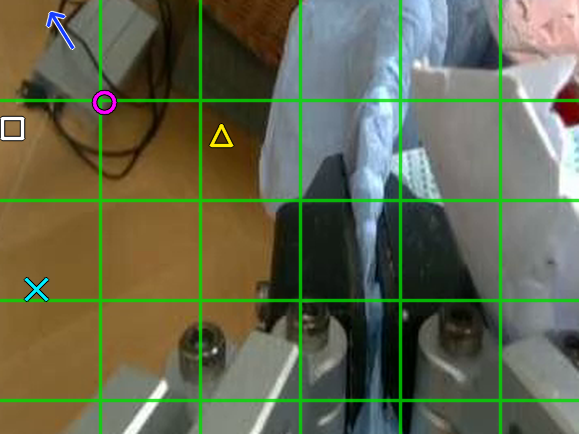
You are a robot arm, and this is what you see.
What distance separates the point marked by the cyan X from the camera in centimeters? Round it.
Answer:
approximately 84 centimetres
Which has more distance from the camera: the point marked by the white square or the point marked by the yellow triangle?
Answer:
the point marked by the yellow triangle
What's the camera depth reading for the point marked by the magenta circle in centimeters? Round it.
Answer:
approximately 99 centimetres
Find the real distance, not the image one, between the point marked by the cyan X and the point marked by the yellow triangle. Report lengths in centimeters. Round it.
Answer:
approximately 44 centimetres
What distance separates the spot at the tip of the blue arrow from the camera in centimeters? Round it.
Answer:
approximately 106 centimetres
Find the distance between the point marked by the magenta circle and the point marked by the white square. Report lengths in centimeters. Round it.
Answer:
approximately 16 centimetres
